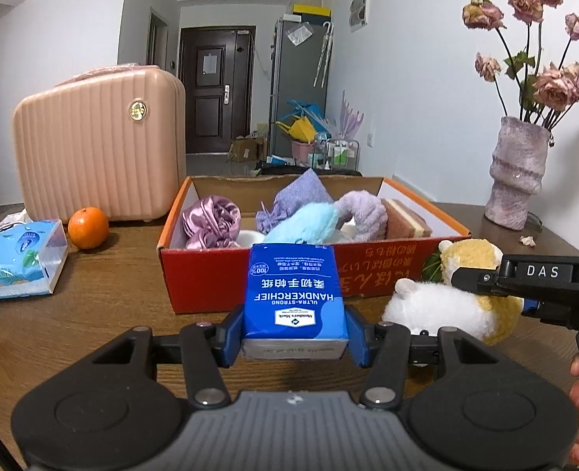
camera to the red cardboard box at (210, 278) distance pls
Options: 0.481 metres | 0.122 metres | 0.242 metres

0.242 metres

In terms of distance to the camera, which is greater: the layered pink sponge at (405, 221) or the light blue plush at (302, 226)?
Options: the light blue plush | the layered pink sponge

the layered pink sponge

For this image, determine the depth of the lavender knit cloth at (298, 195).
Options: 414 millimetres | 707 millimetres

414 millimetres

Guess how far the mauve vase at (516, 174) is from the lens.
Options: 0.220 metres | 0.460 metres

0.460 metres

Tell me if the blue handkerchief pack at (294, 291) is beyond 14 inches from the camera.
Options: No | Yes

No

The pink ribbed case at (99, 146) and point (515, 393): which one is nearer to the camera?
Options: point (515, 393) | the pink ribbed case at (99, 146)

point (515, 393)

